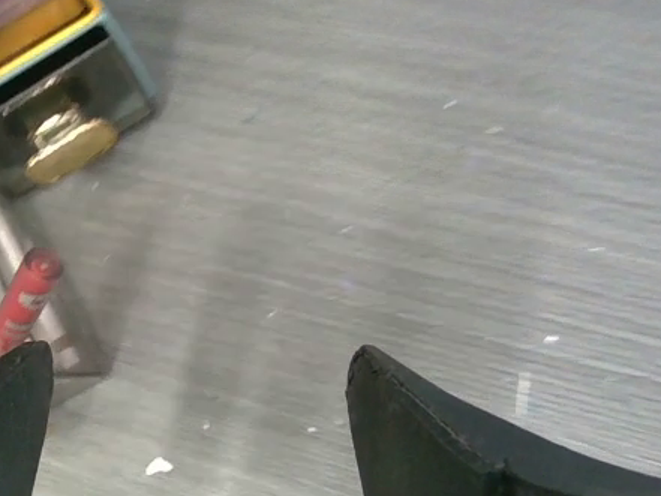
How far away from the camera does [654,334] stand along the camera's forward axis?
0.281 meters

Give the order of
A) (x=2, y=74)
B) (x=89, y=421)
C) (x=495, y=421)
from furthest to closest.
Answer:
(x=89, y=421)
(x=2, y=74)
(x=495, y=421)

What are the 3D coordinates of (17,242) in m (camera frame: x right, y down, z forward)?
(-0.140, -0.003, 0.272)

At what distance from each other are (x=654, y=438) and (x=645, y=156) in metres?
0.113

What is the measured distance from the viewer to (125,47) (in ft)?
0.791

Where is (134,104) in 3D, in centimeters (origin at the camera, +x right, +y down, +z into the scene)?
(-8.5, -6.3, 27.3)

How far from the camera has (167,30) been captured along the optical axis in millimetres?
306

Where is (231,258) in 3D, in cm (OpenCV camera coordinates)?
(-4.4, 0.5, 28.5)

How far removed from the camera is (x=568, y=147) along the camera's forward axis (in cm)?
29.6

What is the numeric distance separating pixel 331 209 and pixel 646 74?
14.2 cm

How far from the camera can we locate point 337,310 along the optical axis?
281 mm

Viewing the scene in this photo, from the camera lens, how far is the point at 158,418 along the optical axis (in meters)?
0.270

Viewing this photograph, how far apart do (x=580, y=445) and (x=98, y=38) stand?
24.4 centimetres

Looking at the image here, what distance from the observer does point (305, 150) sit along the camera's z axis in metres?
0.295

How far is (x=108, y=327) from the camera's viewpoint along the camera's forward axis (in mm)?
278

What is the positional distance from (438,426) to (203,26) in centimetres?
25.8

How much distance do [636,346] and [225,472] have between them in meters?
0.172

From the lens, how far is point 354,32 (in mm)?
306

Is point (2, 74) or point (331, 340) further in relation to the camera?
point (331, 340)

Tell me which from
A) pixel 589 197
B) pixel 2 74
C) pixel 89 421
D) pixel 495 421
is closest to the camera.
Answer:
pixel 495 421

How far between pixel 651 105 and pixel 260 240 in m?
0.171

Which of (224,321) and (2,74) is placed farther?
(224,321)

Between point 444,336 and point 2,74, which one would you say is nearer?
point 2,74
